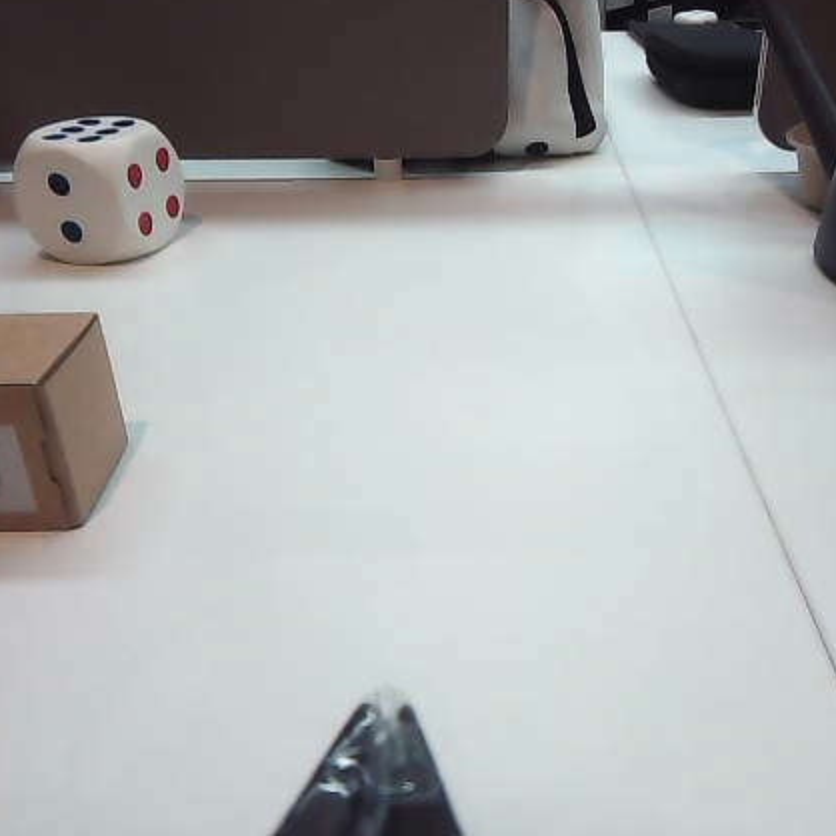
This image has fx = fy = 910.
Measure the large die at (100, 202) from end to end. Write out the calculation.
Actual size ~ 10.3 cm
Opposite edges: (100, 117), (100, 263)
Size in pixels = 263 - 117 = 146 px
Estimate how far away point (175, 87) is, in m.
0.708
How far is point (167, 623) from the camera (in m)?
0.318
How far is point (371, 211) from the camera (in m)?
0.693
